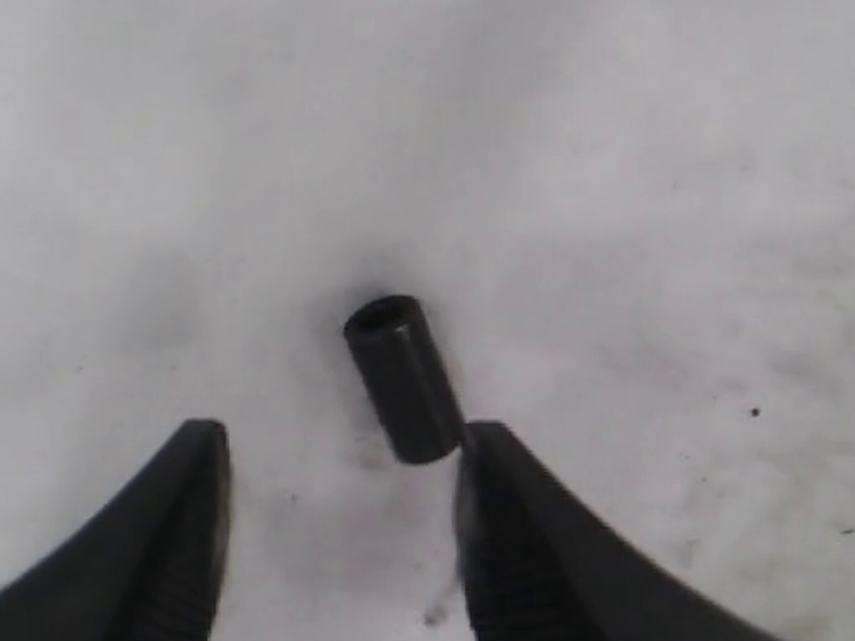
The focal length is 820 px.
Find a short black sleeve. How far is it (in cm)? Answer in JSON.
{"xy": [407, 377], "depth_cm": 16.4}
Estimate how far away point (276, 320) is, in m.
0.188
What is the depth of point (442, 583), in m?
0.218
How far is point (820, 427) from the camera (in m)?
0.203
